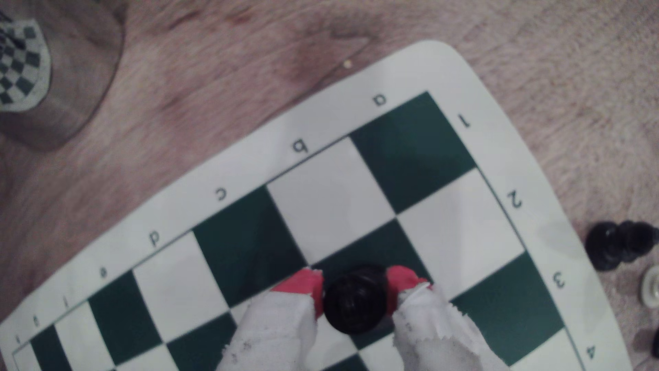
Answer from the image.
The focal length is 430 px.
From the look of it, point 59,60 is 15 centimetres from the camera.
Along the camera's viewing axis, point 17,127 is 15 centimetres out.
A string stretched from point 520,178 to point 241,109 would measure 12 centimetres.
